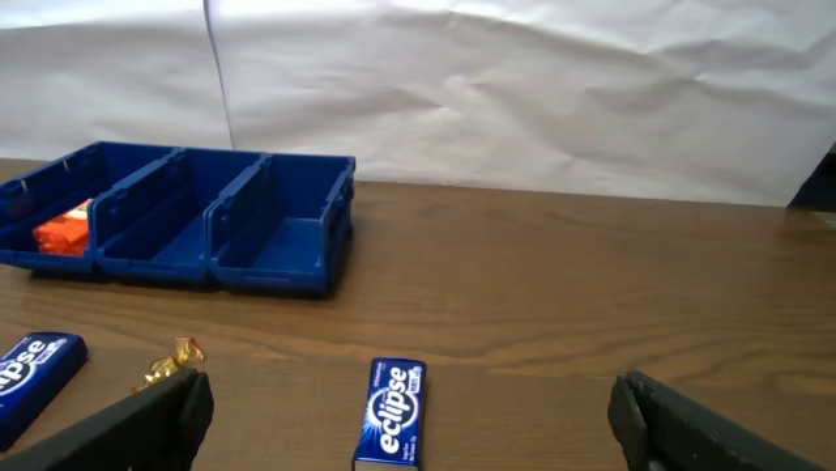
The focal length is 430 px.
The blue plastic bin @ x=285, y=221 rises 3.3 inches from the table.
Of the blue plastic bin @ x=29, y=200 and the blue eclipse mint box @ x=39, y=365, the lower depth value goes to the blue eclipse mint box.
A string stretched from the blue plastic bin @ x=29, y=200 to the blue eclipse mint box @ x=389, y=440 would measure 15.8 inches.
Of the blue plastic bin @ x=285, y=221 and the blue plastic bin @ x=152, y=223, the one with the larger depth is the blue plastic bin @ x=285, y=221.
